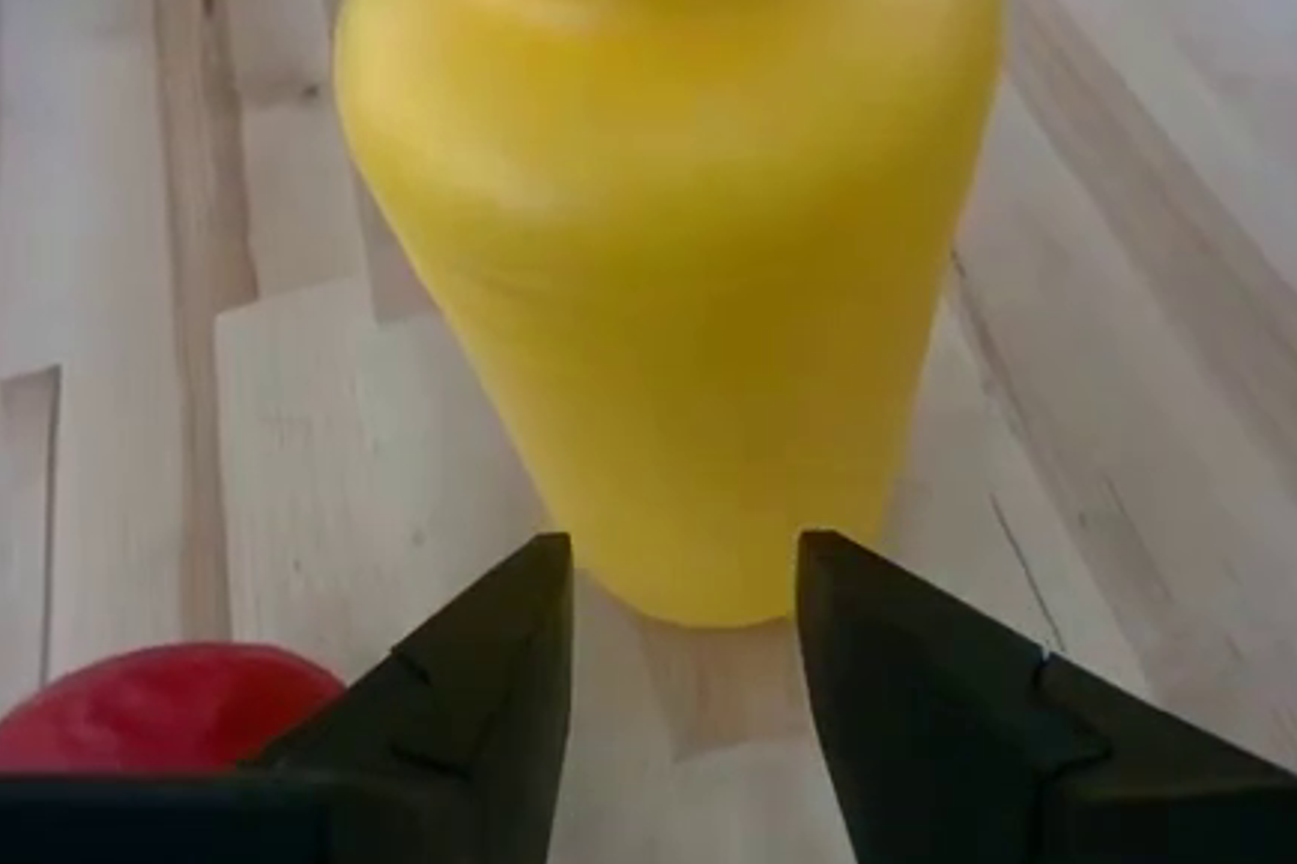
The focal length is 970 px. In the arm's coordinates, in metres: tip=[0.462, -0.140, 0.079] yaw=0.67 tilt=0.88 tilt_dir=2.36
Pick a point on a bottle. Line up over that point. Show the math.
Bottle: at (670, 34)
Where the gripper would land: (725, 730)
Offset right in the image ~ 0.003 m
Offset up in the image ~ 0.035 m
Image right, in the arm's axes = (cos(yaw), sin(yaw)) = (cos(0.67), sin(0.67)) = (0.784, 0.621)
Image up, in the arm's axes = (-sin(yaw), cos(yaw)) = (-0.621, 0.784)
Move = offset right * image right + offset up * image up = 0.003 * (0.784, 0.621) + 0.035 * (-0.621, 0.784) = (-0.019, 0.029) m
Target = tip + move = (0.462, -0.140) + (-0.019, 0.029) = (0.443, -0.111) m
Length of the move = sqrt((-0.019)**2 + 0.029**2) = 0.035 m
Lined up before the move (within 0.02 m)? 0.035 >= 0.02, so no
